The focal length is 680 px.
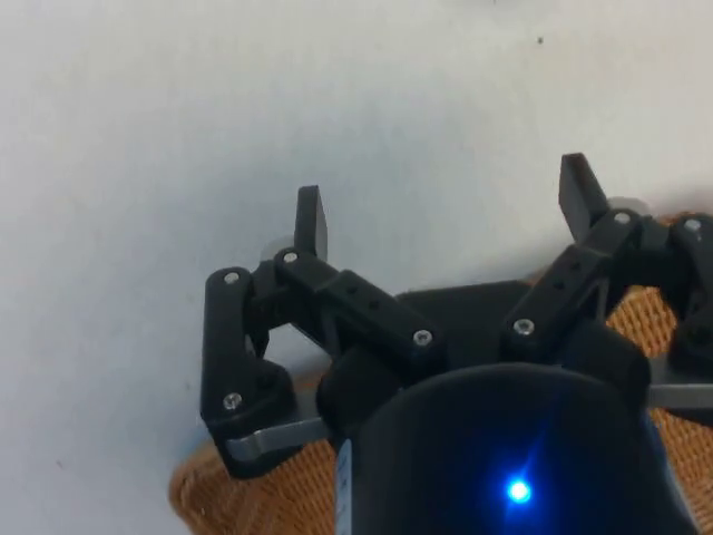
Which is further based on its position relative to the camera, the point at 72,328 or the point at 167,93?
the point at 72,328

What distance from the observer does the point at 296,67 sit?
333mm

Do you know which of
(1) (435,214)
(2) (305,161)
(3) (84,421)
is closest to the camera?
(2) (305,161)

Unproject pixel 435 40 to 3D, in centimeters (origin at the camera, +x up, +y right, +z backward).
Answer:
(11.7, 3.7, -33.3)

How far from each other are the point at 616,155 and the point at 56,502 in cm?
43.9

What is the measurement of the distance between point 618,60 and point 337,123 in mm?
147

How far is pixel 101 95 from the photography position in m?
0.33

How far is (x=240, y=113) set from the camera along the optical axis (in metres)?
0.34

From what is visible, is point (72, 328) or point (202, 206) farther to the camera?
point (72, 328)

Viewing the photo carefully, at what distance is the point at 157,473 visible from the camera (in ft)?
1.58

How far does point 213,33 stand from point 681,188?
0.898 ft

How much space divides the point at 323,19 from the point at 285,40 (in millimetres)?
21

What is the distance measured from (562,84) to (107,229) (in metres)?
0.25

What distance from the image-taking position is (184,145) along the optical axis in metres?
0.35

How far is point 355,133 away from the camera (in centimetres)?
35.5

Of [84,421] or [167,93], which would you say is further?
[84,421]

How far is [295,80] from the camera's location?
33.7 cm

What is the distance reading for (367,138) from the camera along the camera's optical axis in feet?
1.17

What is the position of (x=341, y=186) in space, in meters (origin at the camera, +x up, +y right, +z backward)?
(0.051, -0.009, -0.372)

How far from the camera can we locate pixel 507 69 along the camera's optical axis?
1.132 feet

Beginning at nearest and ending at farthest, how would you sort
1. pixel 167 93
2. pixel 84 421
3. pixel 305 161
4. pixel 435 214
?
1. pixel 167 93
2. pixel 305 161
3. pixel 435 214
4. pixel 84 421

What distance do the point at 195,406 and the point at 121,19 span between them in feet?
0.81

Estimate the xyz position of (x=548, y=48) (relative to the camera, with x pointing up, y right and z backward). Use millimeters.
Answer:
(115, 95, -341)
